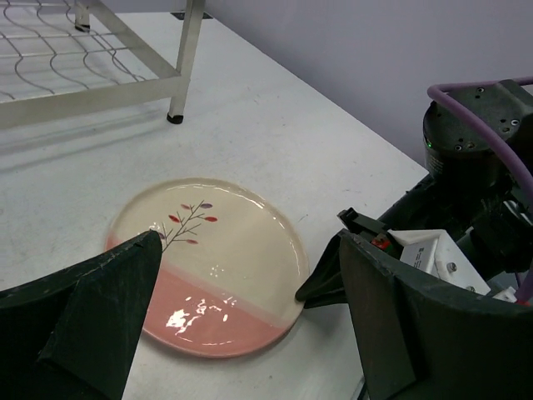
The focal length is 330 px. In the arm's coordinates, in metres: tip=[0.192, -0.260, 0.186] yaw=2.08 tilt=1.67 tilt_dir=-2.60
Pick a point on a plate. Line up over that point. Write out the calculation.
Plate: pixel (234, 268)
Going straight down, the gripper lands at: (175, 367)
Error right in the image ~ 0.043 m
Error up in the image ~ 0.103 m
Image right, in the arm's axes = (cos(yaw), sin(yaw)) = (cos(2.08), sin(2.08)) = (-0.487, 0.873)
Image up, in the arm's axes = (-sin(yaw), cos(yaw)) = (-0.873, -0.487)
Move = error right * image right + error up * image up = 0.043 * (-0.487, 0.873) + 0.103 * (-0.873, -0.487) = (-0.111, -0.013) m
Goal = tip + move = (0.192, -0.260) + (-0.111, -0.013) = (0.081, -0.273) m
Distance to move = sqrt((-0.111)**2 + (-0.013)**2) = 0.112 m
Lined up to begin with (within 0.02 m)? 0.112 >= 0.02, so no
